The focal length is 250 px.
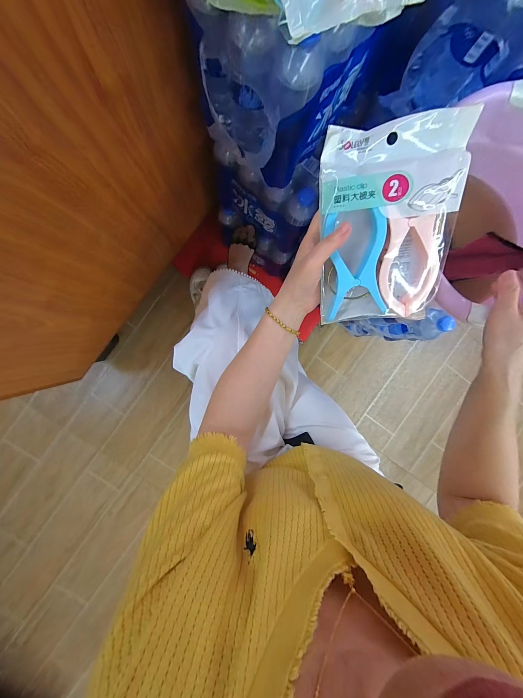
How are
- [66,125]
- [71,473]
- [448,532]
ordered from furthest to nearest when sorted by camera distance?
1. [71,473]
2. [66,125]
3. [448,532]

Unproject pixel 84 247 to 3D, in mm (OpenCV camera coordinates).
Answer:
(-323, -184, 459)

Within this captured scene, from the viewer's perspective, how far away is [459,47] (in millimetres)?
368

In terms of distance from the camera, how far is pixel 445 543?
0.758ft

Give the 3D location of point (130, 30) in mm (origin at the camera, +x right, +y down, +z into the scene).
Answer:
(-156, -381, 301)

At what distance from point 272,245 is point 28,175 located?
559 mm

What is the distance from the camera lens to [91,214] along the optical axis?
42.5 cm

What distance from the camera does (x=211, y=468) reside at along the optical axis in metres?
0.30

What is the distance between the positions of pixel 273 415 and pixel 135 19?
0.54 meters

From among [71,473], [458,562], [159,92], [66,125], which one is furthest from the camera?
[71,473]

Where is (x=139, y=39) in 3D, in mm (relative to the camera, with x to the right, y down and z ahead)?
(-153, -388, 316)

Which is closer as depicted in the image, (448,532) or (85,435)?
(448,532)

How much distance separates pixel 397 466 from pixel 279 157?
1.12m

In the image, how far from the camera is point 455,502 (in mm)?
357

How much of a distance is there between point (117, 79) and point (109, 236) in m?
0.24

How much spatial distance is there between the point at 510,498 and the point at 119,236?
77.0 centimetres

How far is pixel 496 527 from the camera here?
27.2 centimetres

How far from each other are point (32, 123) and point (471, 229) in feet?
2.48

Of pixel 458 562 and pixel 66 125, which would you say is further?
pixel 66 125

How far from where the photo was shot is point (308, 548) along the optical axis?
0.23 meters

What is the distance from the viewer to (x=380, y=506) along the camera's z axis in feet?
0.91

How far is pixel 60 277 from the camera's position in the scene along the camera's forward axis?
45.3cm
